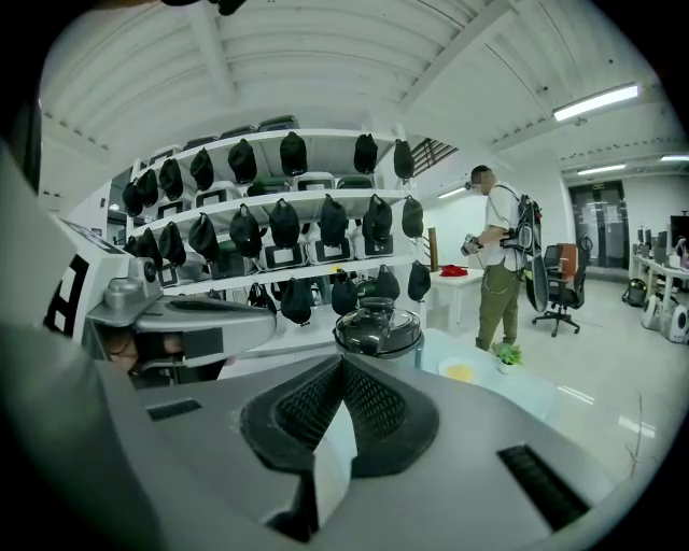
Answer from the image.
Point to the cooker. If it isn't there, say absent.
x=377, y=327
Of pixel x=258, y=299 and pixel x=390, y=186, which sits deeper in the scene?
Pixel x=390, y=186
